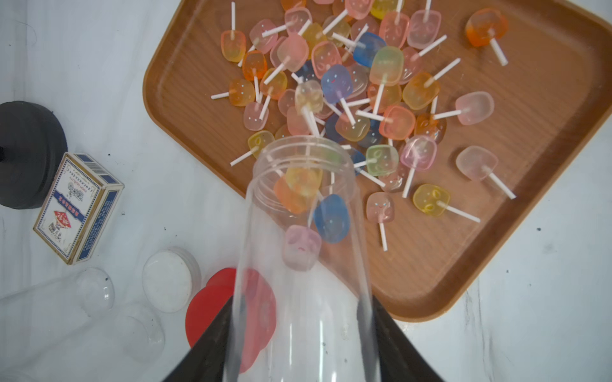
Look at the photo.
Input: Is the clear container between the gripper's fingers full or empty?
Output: empty
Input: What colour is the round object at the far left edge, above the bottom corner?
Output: The round object at the left edge is black.
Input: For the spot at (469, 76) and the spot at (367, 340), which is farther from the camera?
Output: spot at (469, 76)
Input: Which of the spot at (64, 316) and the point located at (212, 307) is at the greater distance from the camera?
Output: spot at (64, 316)
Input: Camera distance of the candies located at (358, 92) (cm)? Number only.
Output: 16.2
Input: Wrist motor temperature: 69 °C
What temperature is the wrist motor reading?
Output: The wrist motor reads 69 °C.
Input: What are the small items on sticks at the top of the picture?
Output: lollipops
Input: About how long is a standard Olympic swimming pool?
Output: An Olympic swimming pool is 50 metres long.
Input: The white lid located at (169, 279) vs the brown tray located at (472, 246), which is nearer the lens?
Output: brown tray
